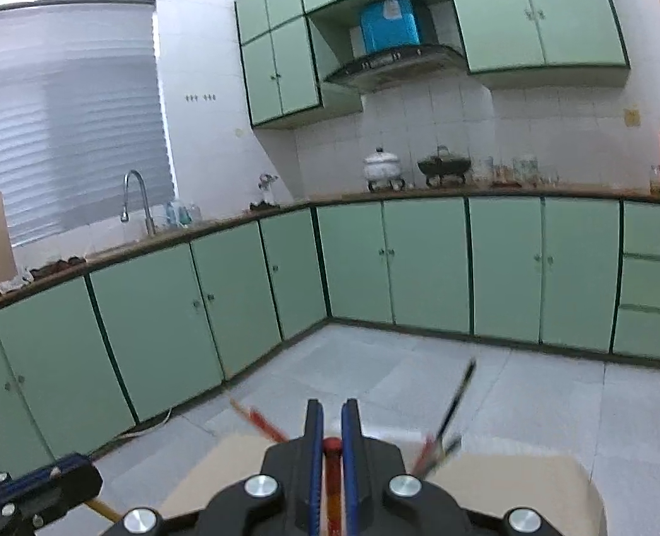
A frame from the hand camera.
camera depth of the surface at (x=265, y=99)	241 cm.
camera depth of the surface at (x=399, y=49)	176 cm.
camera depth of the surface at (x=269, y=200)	267 cm.
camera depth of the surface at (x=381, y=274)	214 cm.
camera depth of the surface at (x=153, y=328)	151 cm.
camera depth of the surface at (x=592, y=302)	144 cm.
